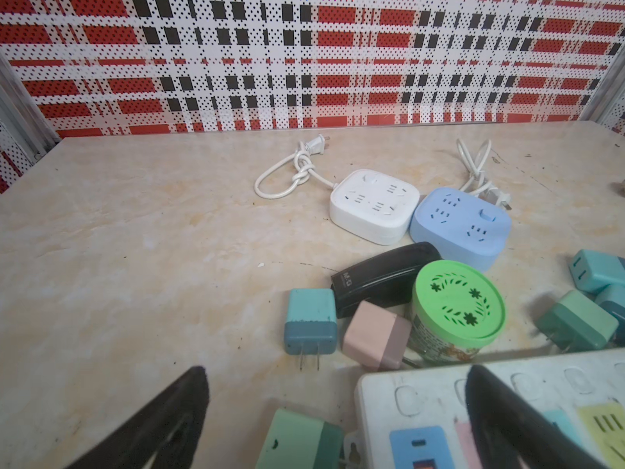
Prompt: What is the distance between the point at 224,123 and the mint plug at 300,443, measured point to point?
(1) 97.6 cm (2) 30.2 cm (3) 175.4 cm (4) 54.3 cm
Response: 4

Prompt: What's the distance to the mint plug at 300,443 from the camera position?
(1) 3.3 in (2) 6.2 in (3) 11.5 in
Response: 2

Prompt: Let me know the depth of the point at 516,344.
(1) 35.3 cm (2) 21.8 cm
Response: 2

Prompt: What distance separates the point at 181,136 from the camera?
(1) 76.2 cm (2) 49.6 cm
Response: 2

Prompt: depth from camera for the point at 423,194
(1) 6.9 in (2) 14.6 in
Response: 2

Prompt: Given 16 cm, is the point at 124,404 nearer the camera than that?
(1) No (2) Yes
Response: 1

